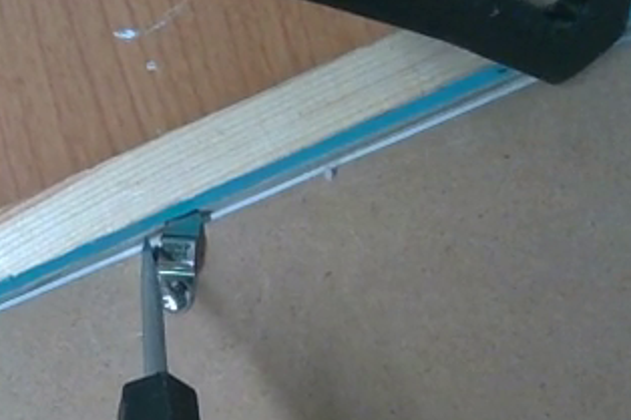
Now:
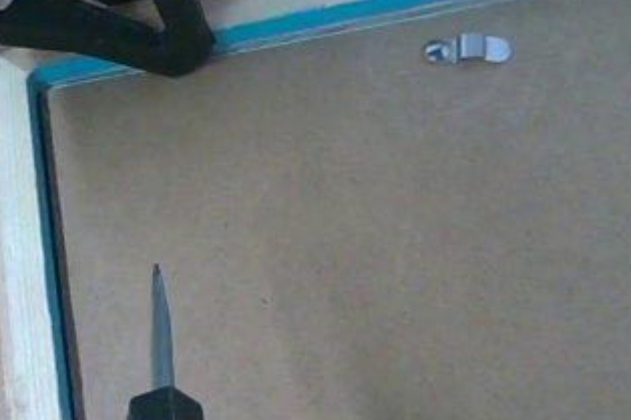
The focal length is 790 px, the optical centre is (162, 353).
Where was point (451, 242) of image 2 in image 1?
out of view
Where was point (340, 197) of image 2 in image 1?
out of view
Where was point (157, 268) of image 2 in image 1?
out of view
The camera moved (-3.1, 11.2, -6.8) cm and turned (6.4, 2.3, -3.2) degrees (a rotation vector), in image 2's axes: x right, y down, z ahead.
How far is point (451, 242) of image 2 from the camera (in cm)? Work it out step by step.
In image 1: out of view, so can't triangulate
Depth ~ 21.0 cm
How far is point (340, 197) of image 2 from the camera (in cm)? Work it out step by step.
In image 1: out of view, so can't triangulate
Depth ~ 21.7 cm
